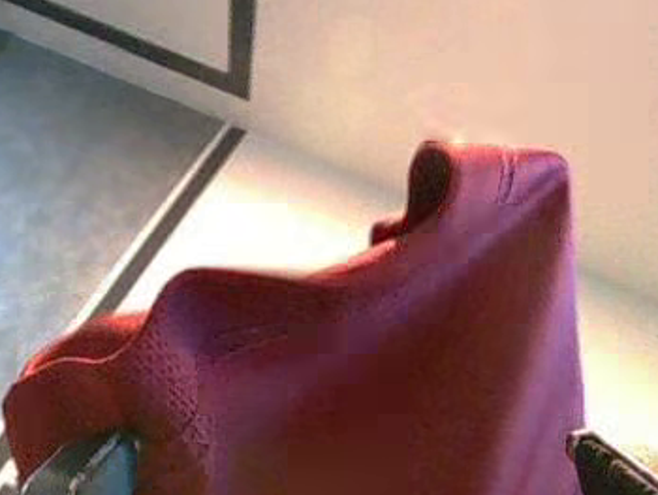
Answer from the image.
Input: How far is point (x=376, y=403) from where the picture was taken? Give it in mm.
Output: approximately 125 millimeters
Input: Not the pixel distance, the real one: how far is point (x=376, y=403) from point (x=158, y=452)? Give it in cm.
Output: approximately 4.2 centimeters
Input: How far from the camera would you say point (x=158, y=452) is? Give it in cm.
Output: approximately 9.6 centimeters
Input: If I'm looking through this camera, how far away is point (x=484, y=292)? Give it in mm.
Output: approximately 138 millimeters
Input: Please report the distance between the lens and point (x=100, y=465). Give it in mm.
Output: approximately 86 millimeters
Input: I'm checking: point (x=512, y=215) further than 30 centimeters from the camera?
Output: nope
